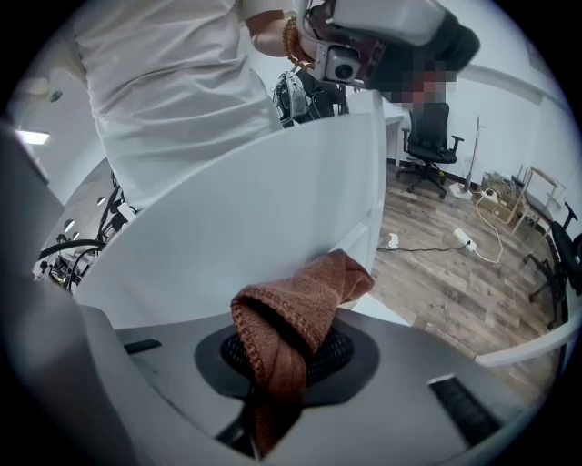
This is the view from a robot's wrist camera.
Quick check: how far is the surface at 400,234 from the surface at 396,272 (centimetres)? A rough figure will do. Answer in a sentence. The real-world distance between the surface at 400,234 and the surface at 396,272 is approximately 34 centimeters.
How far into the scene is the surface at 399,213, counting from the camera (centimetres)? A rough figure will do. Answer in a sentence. In camera coordinates, the surface at 399,213 has a depth of 101 centimeters.
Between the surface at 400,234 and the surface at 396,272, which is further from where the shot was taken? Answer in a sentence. From the camera's viewpoint, the farther of the surface at 396,272 and the surface at 400,234 is the surface at 400,234.
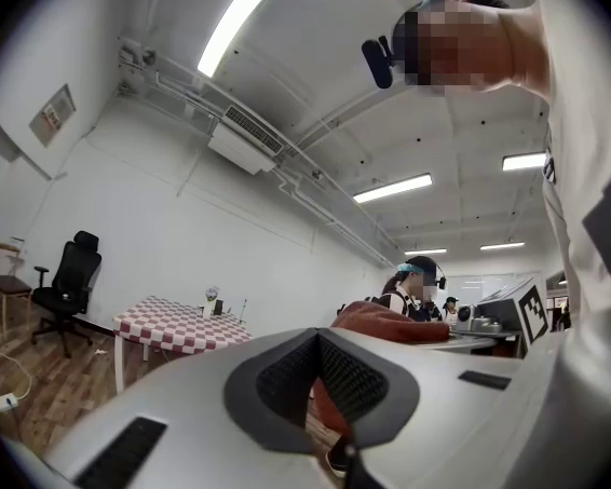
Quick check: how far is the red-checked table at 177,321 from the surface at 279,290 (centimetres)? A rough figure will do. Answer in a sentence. The real-world distance between the red-checked table at 177,321 and the surface at 279,290 is approximately 188 centimeters.
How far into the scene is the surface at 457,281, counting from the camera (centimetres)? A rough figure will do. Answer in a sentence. In camera coordinates, the surface at 457,281 has a depth of 368 centimeters.
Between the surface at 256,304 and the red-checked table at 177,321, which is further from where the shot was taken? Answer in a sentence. From the camera's viewpoint, the farther of the red-checked table at 177,321 and the surface at 256,304 is the surface at 256,304.
